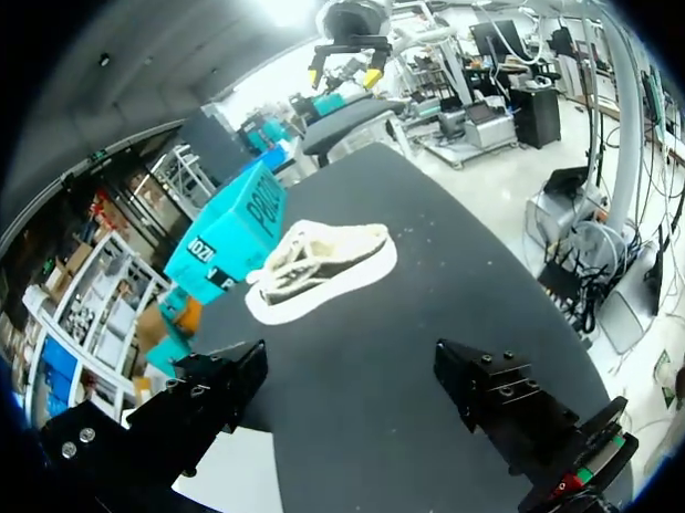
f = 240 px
[request] Which is the far one, the surface at column 271, row 93 or the surface at column 240, row 129?
[reply] The surface at column 271, row 93, I'd say.
[request] What is the distance between the camera and the surface at column 509, row 336 in meters?
[reply] The camera is 0.19m from the surface at column 509, row 336.
[request] Quick one: depth of the surface at column 519, row 186 in meters?
[reply] 1.22m or so.
[request] Relative to the surface at column 510, row 149, how far back does the surface at column 299, row 97 sit in meters?
[reply] Something like 2.62m.
[request] Give me the depth of the surface at column 359, row 125. Use meters.
[reply] Roughly 1.24m.
